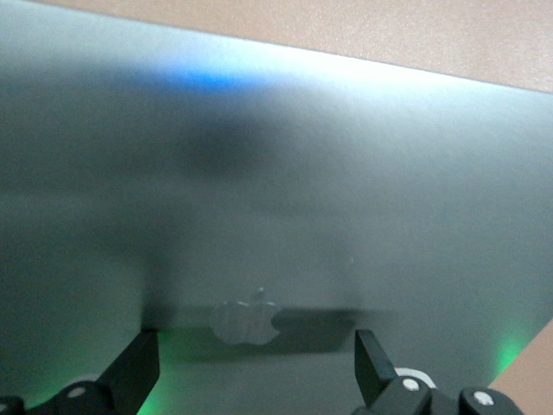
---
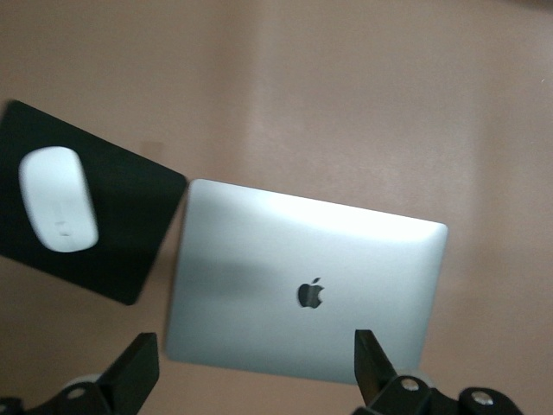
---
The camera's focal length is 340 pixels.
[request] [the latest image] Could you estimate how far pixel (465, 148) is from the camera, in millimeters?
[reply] Approximately 396 mm
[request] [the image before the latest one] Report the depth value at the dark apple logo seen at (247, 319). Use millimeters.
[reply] Approximately 164 mm
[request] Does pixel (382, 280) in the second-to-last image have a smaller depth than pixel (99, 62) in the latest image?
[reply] Yes
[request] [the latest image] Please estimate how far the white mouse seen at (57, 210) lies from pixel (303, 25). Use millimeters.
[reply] Approximately 330 mm
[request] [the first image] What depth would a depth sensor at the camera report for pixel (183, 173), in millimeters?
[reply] Approximately 138 mm
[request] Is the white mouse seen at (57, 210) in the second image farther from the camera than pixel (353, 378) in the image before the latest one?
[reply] Yes
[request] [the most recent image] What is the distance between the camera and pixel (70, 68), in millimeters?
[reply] Approximately 353 mm
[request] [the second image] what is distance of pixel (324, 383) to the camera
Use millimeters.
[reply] Approximately 407 mm
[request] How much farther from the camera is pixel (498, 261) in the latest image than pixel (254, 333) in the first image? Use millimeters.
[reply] 244 mm
